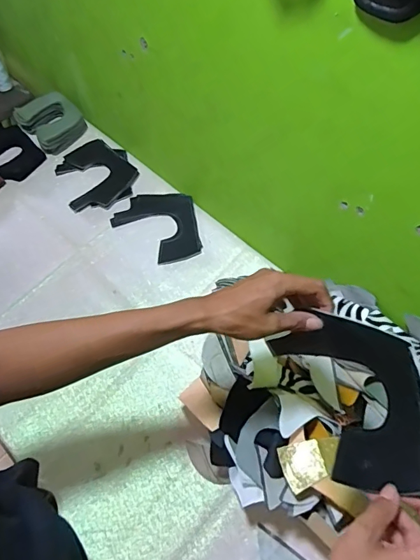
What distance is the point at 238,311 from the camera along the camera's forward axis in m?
0.443

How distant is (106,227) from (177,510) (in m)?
0.555

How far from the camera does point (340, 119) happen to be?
1.982 ft

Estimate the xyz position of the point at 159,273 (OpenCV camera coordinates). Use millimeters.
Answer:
(-112, -20, 894)

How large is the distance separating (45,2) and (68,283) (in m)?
0.705

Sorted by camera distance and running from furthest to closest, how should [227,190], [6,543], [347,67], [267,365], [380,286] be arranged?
[227,190], [380,286], [267,365], [347,67], [6,543]

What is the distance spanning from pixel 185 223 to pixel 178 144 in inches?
6.90

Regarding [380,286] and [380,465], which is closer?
[380,465]

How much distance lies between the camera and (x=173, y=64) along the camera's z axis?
0.735 meters

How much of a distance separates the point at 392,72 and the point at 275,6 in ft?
0.569

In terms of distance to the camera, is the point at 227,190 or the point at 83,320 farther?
the point at 227,190

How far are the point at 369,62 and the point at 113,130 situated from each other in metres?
0.677

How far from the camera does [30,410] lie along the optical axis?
0.741m

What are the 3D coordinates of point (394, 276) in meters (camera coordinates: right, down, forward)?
(0.293, -0.013, 0.730)

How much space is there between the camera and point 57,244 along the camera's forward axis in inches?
35.11

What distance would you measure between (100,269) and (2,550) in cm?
59.9

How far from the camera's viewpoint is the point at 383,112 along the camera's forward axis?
53.5 centimetres

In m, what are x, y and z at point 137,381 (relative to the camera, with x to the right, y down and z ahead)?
(-0.137, 0.178, 0.789)

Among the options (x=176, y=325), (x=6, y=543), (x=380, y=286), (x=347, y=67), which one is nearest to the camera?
(x=6, y=543)

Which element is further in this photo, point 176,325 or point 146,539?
point 146,539

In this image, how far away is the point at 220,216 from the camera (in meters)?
0.950

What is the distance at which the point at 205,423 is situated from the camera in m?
0.663

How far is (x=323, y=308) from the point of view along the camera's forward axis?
0.473 metres
